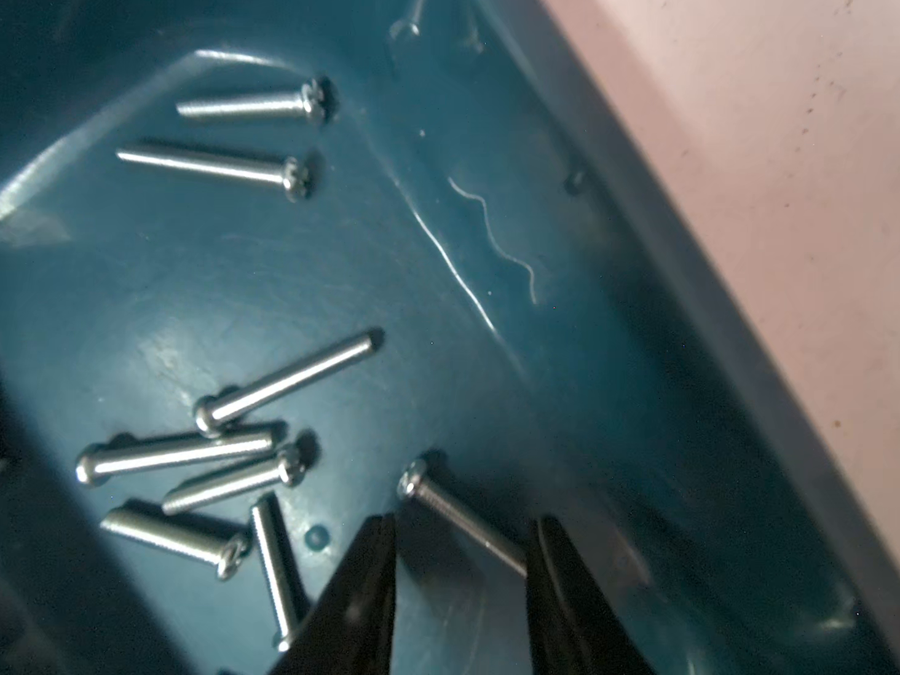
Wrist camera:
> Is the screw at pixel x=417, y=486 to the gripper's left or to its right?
left
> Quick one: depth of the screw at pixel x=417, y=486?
0.10 m
